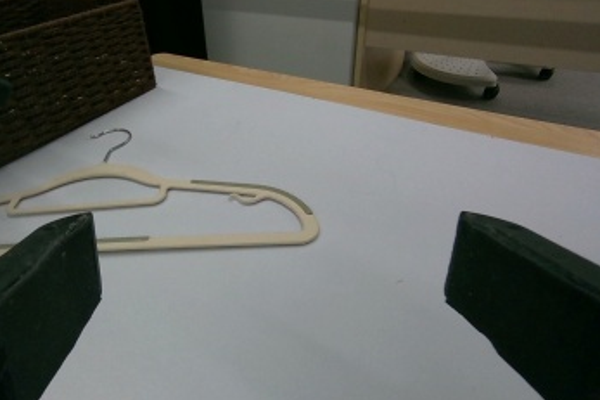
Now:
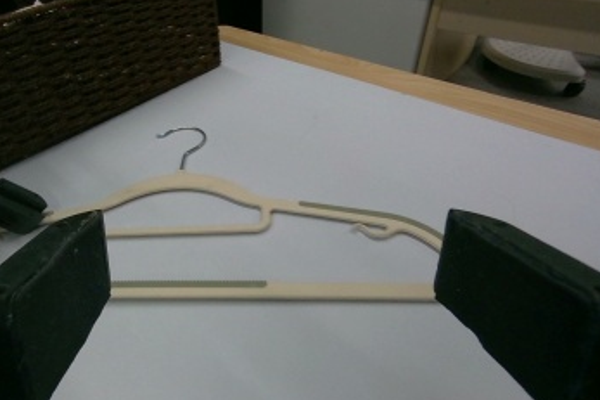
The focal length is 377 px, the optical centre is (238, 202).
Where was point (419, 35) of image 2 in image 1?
[351, 53]
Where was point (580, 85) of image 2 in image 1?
[495, 89]
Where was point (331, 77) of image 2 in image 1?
[253, 89]
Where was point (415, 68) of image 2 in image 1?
[352, 82]
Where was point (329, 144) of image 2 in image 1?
[248, 144]
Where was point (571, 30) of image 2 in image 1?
[475, 41]
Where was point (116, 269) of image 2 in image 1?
hidden
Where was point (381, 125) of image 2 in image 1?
[293, 125]
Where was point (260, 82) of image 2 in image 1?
[191, 98]
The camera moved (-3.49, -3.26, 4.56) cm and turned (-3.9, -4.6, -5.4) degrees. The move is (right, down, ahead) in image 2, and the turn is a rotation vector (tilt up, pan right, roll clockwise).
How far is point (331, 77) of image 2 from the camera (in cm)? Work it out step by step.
In image 1: (253, 89)
Lens distortion: small
Without the rotation = (253, 89) rotated by (3.9, 4.6, 5.4) degrees = (296, 63)
Disparity in x = 296 - 331 = -35 px
Pixels from centre = 296 - 238 = 58 px
Depth = (focal length × move right - pixels from centre × move ahead) / disparity = (377 × (-3.49) - 58 × 4.56) / (-35) = (-1315.73 - 264.48) / (-35) = -1580.21 / (-35) = 45.1 cm
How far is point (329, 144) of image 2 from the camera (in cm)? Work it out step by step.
In image 1: (248, 144)
Lens distortion: small
Without the rotation = (248, 144) rotated by (3.9, 4.6, 5.4) degrees = (285, 120)
Disparity in x = 285 - 329 = -44 px
Pixels from centre = 285 - 238 = 47 px
Depth = (focal length × move right - pixels from centre × move ahead) / disparity = (377 × (-3.49) - 47 × 4.56) / (-44) = (-1315.73 - 214.32) / (-44) = -1530.05 / (-44) = 34.8 cm
